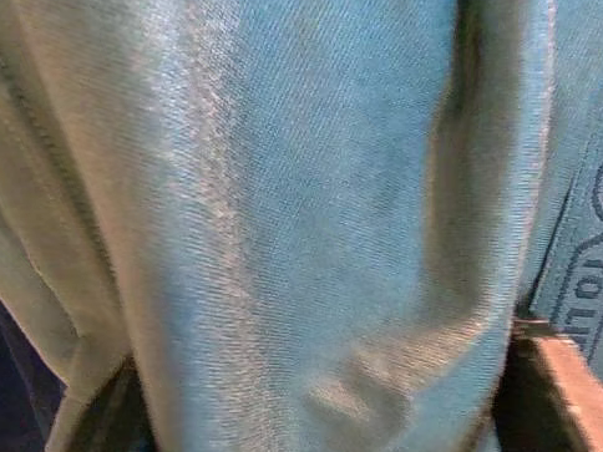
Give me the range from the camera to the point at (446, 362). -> 3.2 inches
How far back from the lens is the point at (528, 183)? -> 2.9 inches
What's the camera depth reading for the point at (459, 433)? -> 3.6 inches
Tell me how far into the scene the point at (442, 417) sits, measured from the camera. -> 3.5 inches
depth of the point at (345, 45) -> 2.9 inches
